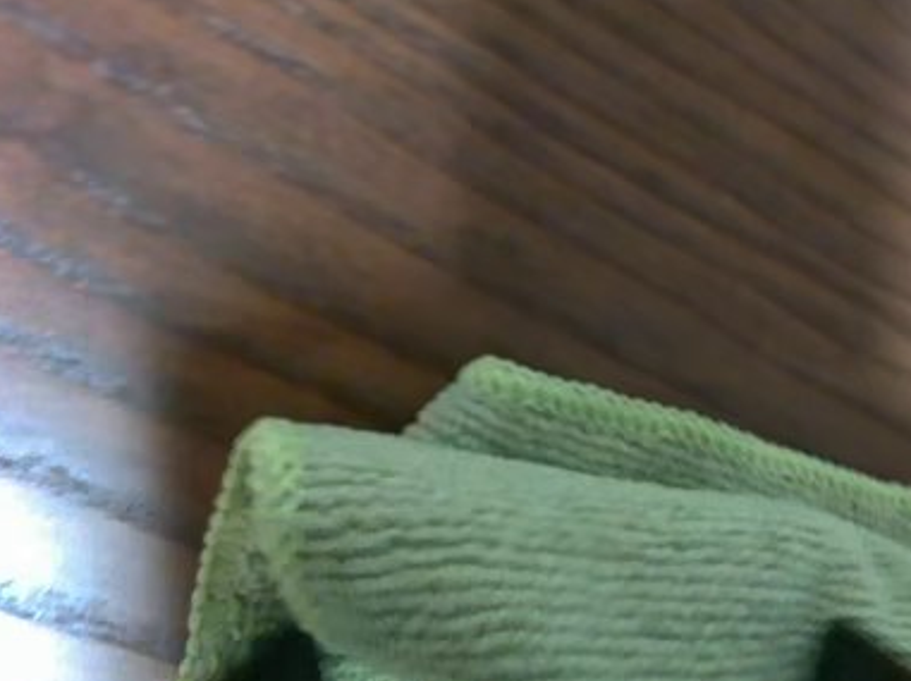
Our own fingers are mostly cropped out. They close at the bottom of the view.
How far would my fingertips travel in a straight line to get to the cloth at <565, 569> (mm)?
19 millimeters
